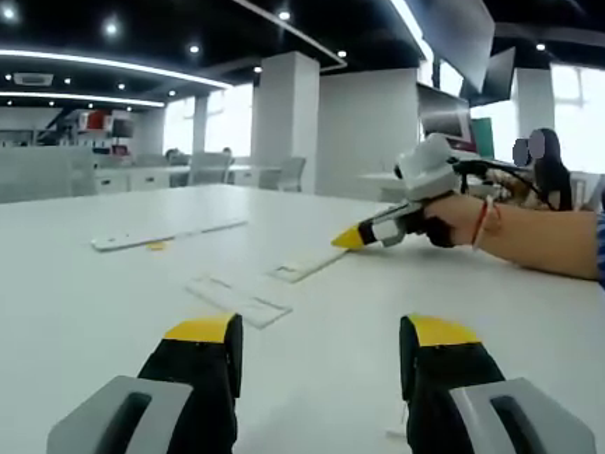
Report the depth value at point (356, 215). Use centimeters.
64.1
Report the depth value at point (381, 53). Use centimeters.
415.3
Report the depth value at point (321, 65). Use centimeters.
455.6
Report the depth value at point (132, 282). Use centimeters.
27.3
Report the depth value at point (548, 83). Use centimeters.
319.5
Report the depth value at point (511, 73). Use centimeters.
125.9
